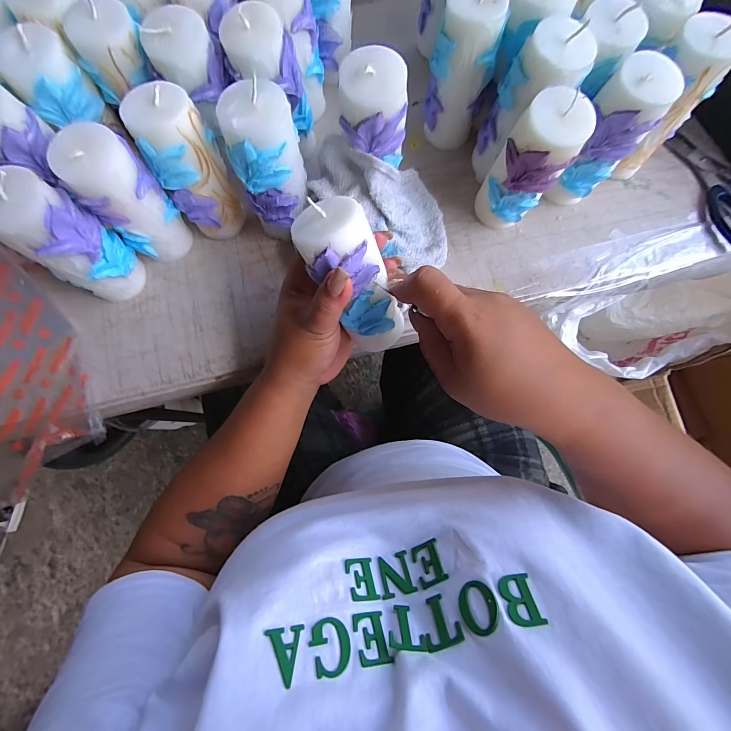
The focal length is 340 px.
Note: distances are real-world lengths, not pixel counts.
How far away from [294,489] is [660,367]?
0.46 m

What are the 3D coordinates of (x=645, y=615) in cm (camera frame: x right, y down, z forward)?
(13.0, 11.6, 15.9)

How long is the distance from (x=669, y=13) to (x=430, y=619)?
17.25 inches

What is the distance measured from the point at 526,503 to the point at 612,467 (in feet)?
0.17

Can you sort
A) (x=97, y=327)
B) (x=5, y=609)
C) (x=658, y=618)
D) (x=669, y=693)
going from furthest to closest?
(x=5, y=609)
(x=97, y=327)
(x=658, y=618)
(x=669, y=693)

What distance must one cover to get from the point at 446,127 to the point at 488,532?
34.6 centimetres

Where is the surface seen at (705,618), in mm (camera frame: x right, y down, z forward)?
(149, 111, 151)

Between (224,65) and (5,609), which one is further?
(5,609)

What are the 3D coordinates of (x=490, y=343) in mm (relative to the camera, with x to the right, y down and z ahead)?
(66, -12, 181)

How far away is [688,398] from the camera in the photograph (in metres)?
0.65

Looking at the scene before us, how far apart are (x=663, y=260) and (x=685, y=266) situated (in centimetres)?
2.8

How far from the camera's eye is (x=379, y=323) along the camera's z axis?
254 millimetres

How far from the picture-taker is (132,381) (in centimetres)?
30.4

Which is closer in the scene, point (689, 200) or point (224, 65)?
point (224, 65)

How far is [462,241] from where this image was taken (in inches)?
13.08

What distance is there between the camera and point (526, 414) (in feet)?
0.60

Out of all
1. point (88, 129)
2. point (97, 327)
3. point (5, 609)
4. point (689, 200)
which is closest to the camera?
point (88, 129)

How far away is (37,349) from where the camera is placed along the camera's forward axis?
30.1 centimetres

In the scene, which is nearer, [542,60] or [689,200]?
[542,60]

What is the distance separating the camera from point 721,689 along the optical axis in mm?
134

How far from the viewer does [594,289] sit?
0.33m

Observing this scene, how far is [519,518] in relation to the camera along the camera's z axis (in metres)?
0.20

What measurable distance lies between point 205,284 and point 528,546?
323 millimetres
